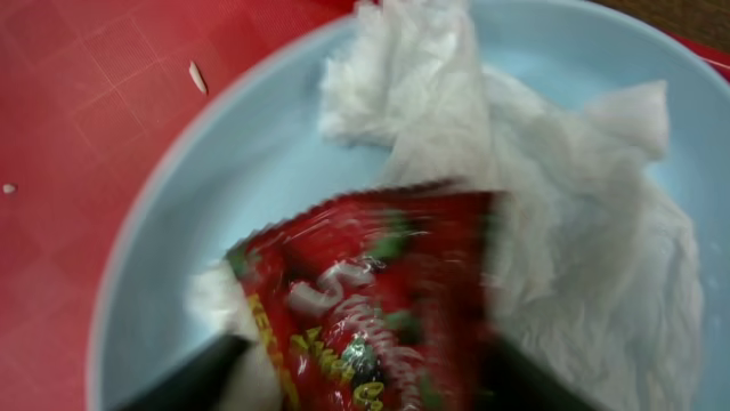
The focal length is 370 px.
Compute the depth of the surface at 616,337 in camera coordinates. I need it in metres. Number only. 0.106
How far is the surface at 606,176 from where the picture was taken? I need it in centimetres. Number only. 9.9
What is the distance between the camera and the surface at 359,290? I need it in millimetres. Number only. 69
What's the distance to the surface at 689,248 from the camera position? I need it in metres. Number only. 0.109
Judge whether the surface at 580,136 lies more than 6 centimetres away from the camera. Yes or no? yes
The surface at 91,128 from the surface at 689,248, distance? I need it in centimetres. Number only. 16.8
